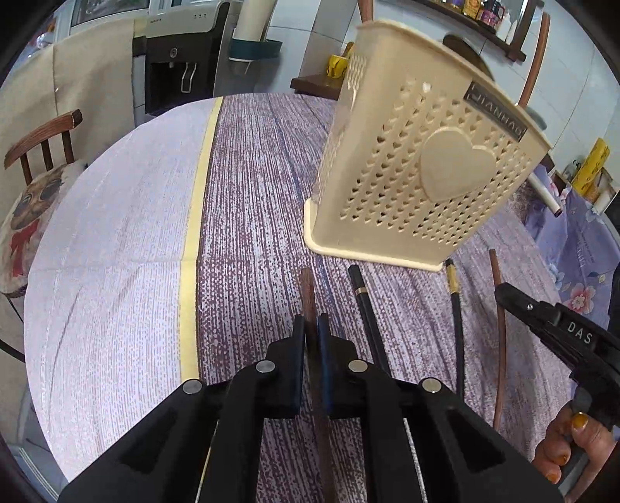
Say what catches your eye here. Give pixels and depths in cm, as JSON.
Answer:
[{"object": "table", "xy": [116, 240], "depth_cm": 13.2}]

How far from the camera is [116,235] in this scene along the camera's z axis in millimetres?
134

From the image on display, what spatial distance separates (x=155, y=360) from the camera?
0.100 m

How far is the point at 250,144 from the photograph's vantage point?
0.243 metres

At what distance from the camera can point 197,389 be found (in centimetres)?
6.3

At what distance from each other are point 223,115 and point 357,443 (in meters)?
0.386

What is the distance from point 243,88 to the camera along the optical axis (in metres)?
0.631

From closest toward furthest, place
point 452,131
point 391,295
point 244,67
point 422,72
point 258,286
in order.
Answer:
point 422,72 < point 452,131 < point 258,286 < point 391,295 < point 244,67

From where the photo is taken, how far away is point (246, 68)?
500 millimetres

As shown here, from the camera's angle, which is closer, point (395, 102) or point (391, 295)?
point (395, 102)

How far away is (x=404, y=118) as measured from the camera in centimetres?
8.9

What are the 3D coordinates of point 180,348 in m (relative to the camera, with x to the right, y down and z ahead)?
(-0.071, 0.048, 0.109)

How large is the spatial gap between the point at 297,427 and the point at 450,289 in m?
0.169

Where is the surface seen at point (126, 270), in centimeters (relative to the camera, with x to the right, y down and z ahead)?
(-12.3, 0.7, 12.3)

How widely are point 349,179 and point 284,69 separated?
792 millimetres

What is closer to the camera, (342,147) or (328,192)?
(342,147)

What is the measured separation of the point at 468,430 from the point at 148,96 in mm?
987

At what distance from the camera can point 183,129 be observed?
23.6 cm
